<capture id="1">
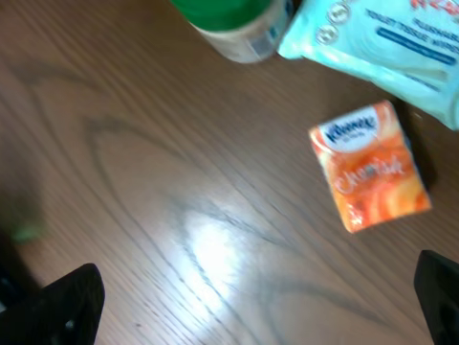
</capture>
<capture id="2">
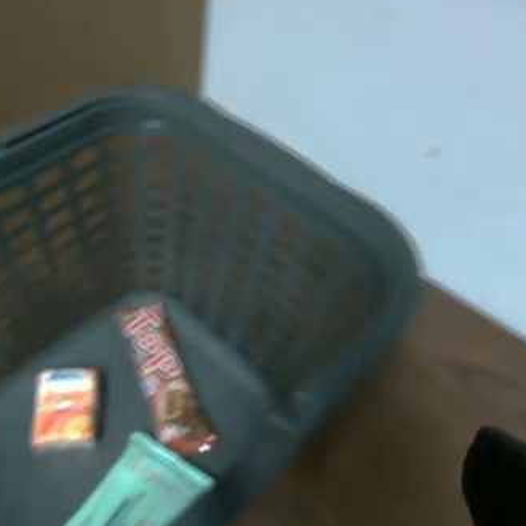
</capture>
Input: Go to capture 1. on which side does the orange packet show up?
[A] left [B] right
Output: [B] right
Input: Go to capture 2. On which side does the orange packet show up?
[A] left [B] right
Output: [A] left
